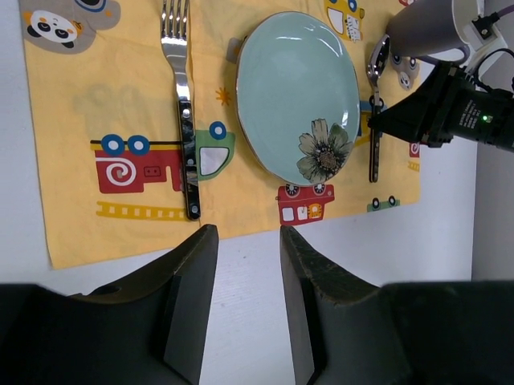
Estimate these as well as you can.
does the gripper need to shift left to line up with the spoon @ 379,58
No.

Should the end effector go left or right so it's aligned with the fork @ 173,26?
left

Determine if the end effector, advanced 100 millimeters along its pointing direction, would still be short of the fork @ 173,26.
Yes.

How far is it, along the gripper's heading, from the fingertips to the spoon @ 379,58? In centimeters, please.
36.7

